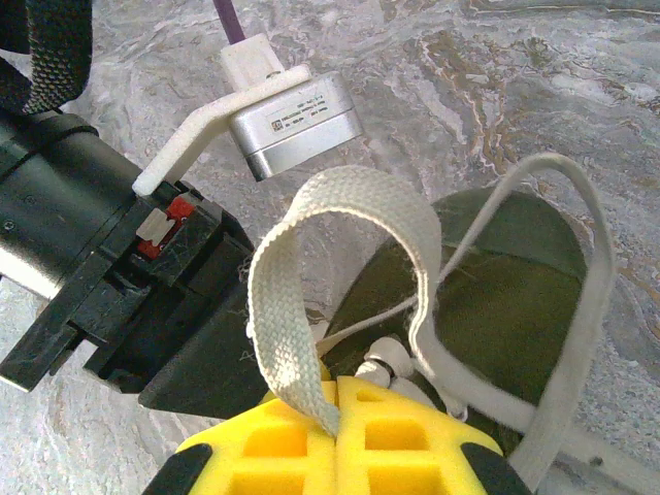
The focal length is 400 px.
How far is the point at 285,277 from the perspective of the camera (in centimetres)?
6.7

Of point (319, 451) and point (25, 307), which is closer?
point (319, 451)

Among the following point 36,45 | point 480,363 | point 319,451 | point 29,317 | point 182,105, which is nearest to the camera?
point 319,451

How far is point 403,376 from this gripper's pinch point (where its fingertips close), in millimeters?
49

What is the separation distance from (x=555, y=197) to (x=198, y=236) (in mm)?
191

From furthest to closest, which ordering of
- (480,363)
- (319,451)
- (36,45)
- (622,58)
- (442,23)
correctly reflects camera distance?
(442,23), (622,58), (480,363), (36,45), (319,451)

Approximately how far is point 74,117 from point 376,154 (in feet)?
0.580

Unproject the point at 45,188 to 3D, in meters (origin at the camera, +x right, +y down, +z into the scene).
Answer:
(-0.085, -0.018, 0.119)

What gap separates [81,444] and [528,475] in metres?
0.232

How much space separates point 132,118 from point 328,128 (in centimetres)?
30.9

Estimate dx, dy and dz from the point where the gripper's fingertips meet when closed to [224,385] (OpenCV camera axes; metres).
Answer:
(-0.037, 0.011, 0.042)

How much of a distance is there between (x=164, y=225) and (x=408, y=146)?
0.615 ft

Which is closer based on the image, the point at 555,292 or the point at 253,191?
the point at 555,292

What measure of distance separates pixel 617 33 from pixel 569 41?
2.7cm

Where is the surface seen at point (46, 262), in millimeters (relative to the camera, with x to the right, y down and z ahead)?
(-85, 4, 120)

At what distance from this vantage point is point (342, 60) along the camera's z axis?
32.3 cm

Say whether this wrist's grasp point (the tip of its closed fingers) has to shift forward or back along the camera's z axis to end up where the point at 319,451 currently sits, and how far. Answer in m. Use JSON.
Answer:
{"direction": "back", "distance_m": 0.031}

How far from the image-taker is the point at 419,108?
0.276m

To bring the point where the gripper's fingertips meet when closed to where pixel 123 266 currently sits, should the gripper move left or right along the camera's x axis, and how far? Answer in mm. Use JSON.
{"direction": "left", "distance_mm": 60}

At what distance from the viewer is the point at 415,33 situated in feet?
1.030

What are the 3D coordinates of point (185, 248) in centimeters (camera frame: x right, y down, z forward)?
(-4.3, 0.0, 11.8)

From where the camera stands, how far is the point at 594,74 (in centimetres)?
24.8

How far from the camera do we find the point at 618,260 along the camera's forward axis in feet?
0.635

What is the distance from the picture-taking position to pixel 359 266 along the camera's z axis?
0.761 feet

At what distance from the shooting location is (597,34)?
0.262 m

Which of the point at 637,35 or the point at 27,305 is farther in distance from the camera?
the point at 27,305

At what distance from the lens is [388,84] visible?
296 mm
